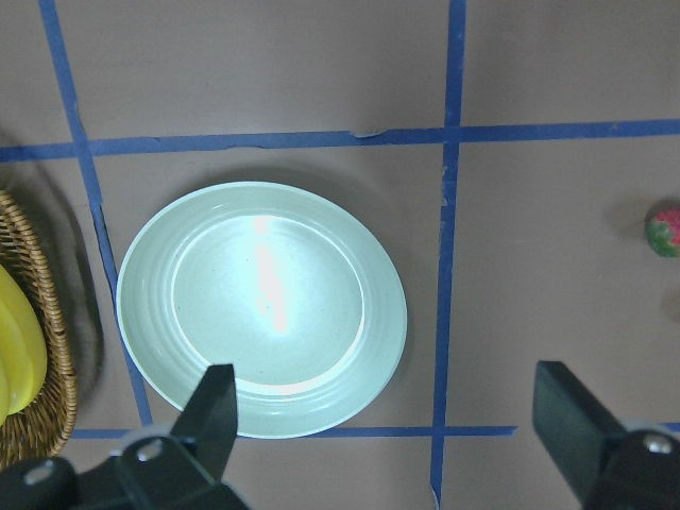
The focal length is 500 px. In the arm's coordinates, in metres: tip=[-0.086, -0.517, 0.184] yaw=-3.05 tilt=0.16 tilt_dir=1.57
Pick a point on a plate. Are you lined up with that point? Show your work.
Plate: pixel (258, 276)
Going straight down, the gripper lands at: (374, 212)
Gap right in the picture ≈ -0.081 m
Gap up in the picture ≈ -0.044 m
Picture right, in the arm's axes = (cos(yaw), sin(yaw)) = (cos(-3.05), sin(-3.05)) = (-0.996, -0.091)
Picture up, in the arm's axes = (-sin(yaw), cos(yaw)) = (0.091, -0.996)
Move = gap right · picture right + gap up · picture up = -0.081 · (-0.996, -0.091) + (-0.044) · (0.091, -0.996) = (0.077, 0.051) m
Goal = tip + move = (-0.086, -0.517) + (0.077, 0.051) = (-0.009, -0.466) m
Length of the move = √(0.077² + 0.051²) = 0.092 m
Lined up (within 0.02 m)? 0.092 ≥ 0.02, so no
